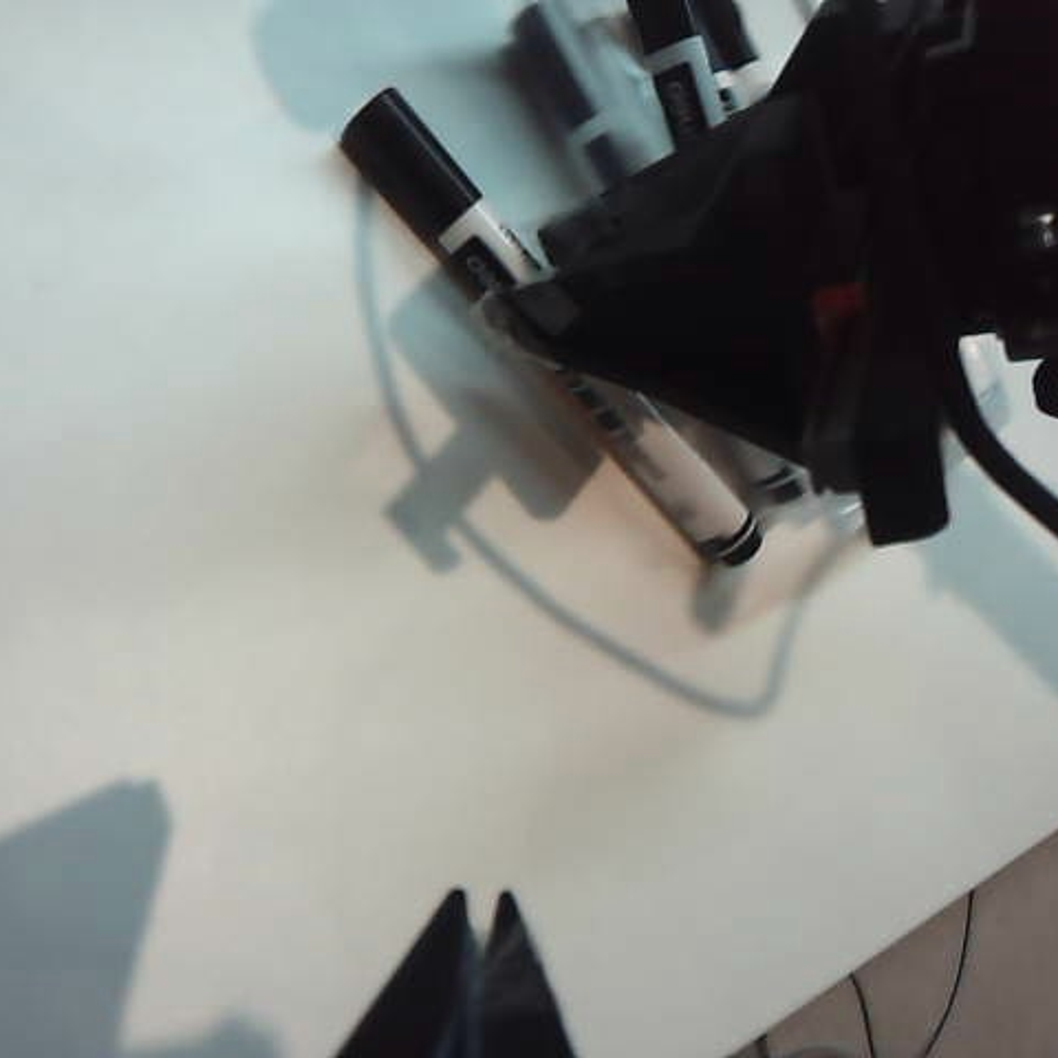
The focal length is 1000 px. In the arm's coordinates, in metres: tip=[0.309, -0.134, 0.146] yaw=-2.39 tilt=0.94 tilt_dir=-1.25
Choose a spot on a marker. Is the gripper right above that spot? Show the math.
Marker: pixel (386, 142)
Where the gripper would land: (215, 892)
Gap right in the image ≈ 0.012 m
Gap up in the image ≈ 0.161 m
Image right, in the arm's axes = (cos(yaw), sin(yaw)) = (cos(-2.39), sin(-2.39)) = (-0.731, -0.683)
Image up, in the arm's axes = (-sin(yaw), cos(yaw)) = (0.683, -0.731)
Move = gap right · image right + gap up · image up = 0.012 · (-0.731, -0.683) + 0.161 · (0.683, -0.731) = (0.101, -0.126) m
Goal = tip + move = (0.309, -0.134) + (0.101, -0.126) = (0.410, -0.260) m
Length of the move = √(0.101² + (-0.126)²) = 0.161 m
Lined up (within 0.02 m)? 0.161 ≥ 0.02, so no
